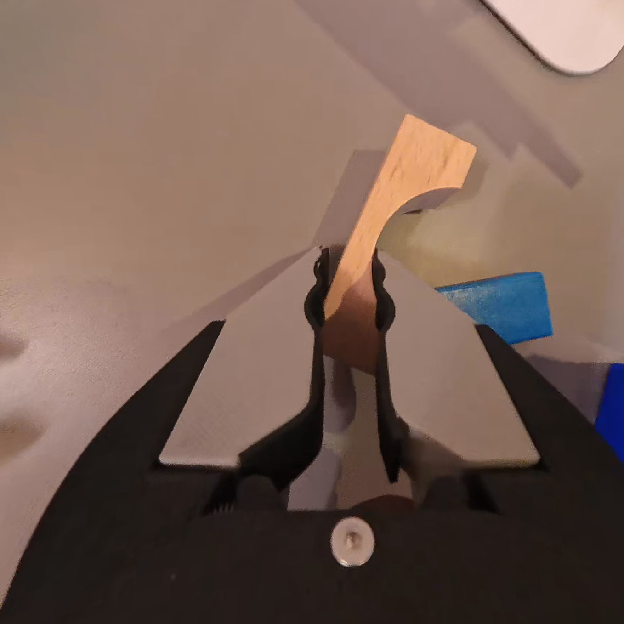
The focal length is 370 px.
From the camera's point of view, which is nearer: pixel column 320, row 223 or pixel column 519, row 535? Pixel column 519, row 535.
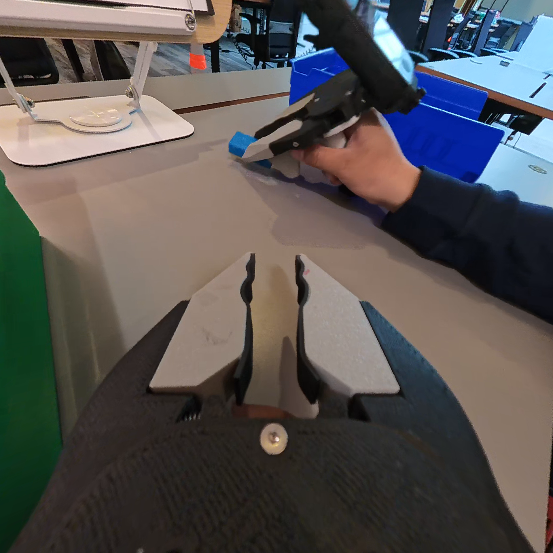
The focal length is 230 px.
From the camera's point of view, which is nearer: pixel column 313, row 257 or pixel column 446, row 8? Pixel column 313, row 257.
